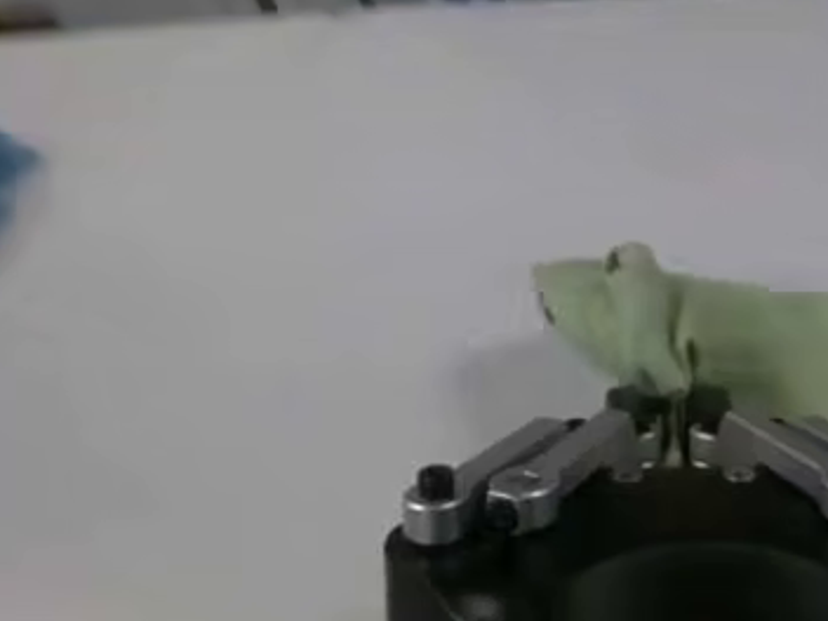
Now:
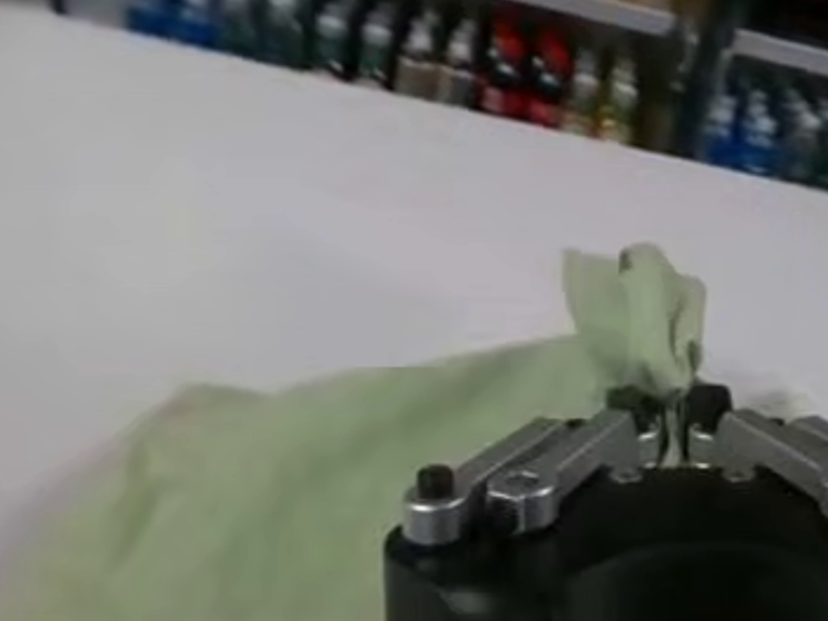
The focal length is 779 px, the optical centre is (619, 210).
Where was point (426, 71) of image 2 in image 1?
hidden
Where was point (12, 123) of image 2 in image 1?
[395, 97]
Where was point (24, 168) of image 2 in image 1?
[417, 128]
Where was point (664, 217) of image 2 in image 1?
out of view
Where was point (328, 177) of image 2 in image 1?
[672, 75]
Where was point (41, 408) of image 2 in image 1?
[504, 313]
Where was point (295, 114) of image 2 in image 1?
[619, 30]
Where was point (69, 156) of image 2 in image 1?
[447, 111]
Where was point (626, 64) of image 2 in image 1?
out of view
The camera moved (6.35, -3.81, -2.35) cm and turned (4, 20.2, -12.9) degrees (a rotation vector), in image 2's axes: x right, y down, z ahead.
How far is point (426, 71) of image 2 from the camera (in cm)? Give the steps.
In image 1: hidden, so can't triangulate
Depth by eye ≈ 132.2 cm
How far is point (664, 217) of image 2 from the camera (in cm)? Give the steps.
In image 1: out of view, so can't triangulate
Depth by eye ≈ 55.3 cm
